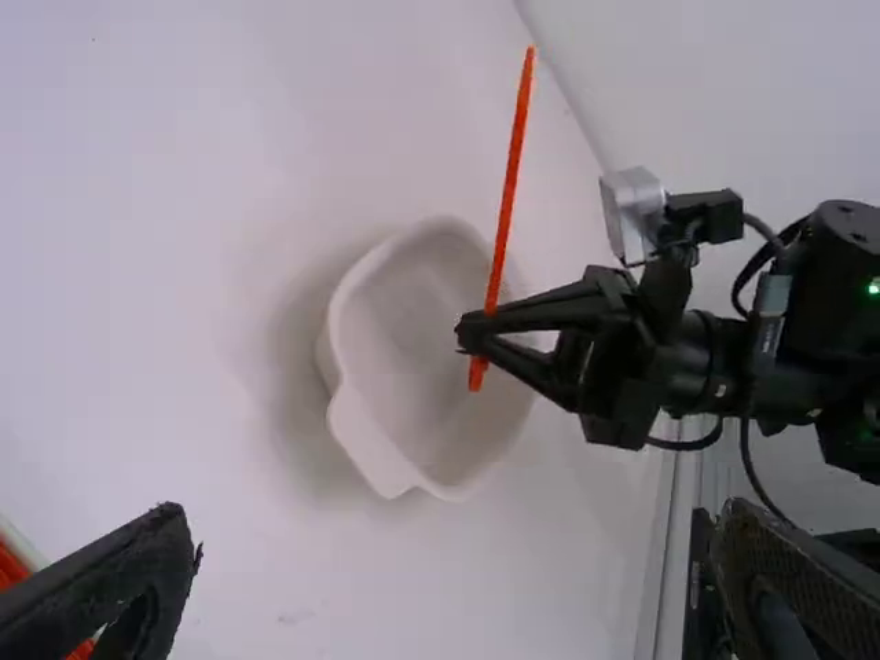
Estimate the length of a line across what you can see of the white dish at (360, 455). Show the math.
Physical size ≈ 15.2 cm
Edges: (380, 242), (457, 496)
Size in the image = √((457 − 380)² + (496 − 242)²) = 265 px
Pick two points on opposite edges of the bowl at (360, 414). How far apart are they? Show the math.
Physical size ≈ 15.2 cm
Edges: (380, 242), (457, 496)
Size in the image = √((457 − 380)² + (496 − 242)²) = 265 px
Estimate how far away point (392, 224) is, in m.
0.39
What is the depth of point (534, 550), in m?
0.40
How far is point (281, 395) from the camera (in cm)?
27.5
